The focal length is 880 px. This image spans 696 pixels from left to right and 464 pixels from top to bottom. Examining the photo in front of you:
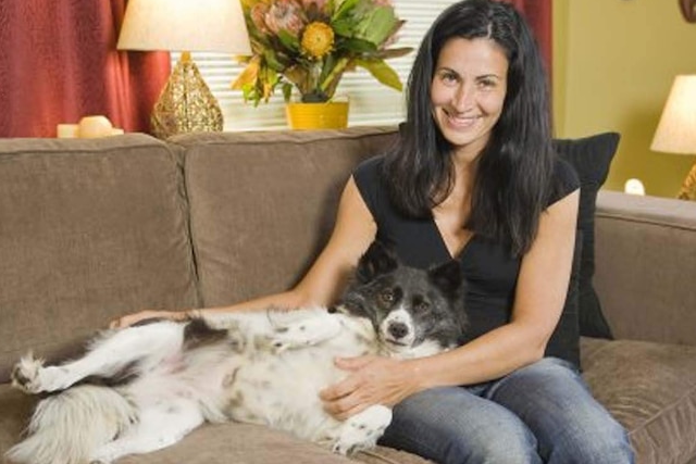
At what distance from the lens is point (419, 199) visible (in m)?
1.96

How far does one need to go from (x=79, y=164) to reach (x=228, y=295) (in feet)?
1.54

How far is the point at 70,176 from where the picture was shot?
1971mm

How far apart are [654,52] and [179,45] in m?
2.97

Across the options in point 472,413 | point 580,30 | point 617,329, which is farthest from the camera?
point 580,30

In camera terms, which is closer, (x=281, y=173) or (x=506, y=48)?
(x=506, y=48)

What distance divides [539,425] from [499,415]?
0.28 feet

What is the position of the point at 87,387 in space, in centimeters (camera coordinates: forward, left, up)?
(161, 48, -29)

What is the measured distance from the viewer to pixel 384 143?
252cm

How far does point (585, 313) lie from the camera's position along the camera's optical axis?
7.56 ft

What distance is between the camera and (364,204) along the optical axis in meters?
2.04

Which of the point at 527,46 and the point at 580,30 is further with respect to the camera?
the point at 580,30

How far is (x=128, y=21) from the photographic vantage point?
103 inches

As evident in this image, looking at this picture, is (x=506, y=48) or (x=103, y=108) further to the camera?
(x=103, y=108)

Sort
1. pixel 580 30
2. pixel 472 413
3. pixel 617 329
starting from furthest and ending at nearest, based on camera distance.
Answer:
pixel 580 30 > pixel 617 329 > pixel 472 413

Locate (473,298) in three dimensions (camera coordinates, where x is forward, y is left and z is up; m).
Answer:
(1.95, -0.28, -0.15)

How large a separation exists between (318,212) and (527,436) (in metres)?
0.89

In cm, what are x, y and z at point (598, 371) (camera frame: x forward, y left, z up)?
(207, -58, -32)

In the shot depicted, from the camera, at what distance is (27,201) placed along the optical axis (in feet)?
6.25

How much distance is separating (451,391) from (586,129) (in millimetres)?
3015

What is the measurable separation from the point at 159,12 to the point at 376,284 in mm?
1182

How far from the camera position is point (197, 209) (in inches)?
84.3

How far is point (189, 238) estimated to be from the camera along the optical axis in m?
2.14
